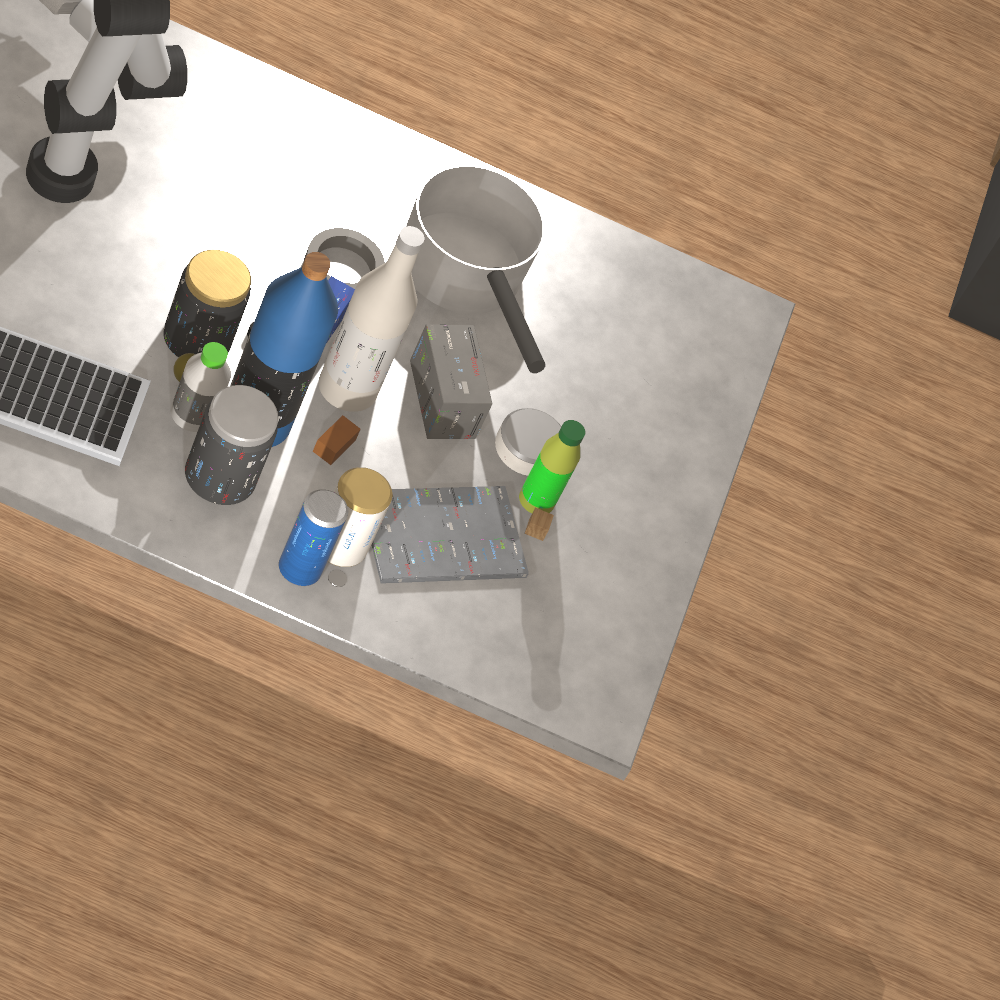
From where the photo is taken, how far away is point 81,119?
4.007 m

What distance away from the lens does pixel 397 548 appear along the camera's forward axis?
3957 mm

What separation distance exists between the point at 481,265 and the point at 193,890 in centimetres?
91.0

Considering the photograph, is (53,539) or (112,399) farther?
(53,539)

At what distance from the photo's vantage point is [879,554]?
5028mm

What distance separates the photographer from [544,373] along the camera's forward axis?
13.749 ft

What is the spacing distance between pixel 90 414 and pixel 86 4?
56.7 cm

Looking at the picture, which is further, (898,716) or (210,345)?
(898,716)

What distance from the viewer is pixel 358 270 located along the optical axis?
13.775 ft

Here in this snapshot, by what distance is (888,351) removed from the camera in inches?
207.57

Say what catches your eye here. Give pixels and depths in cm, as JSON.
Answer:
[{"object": "pot", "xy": [478, 246], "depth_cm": 427.5}, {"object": "can", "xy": [313, 537], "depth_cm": 381.2}]

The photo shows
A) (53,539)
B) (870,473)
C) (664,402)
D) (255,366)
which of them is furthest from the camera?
(870,473)

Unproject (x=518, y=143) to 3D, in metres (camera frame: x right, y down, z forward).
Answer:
(0.030, -0.573, 5.297)

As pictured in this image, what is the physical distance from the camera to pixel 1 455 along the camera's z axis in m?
3.880

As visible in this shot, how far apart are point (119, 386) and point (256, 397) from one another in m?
0.202

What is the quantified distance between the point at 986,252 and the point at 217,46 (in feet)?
4.835

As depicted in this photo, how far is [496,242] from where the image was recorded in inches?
168.81

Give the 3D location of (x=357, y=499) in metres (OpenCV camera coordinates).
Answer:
(-0.166, -0.001, 3.839)
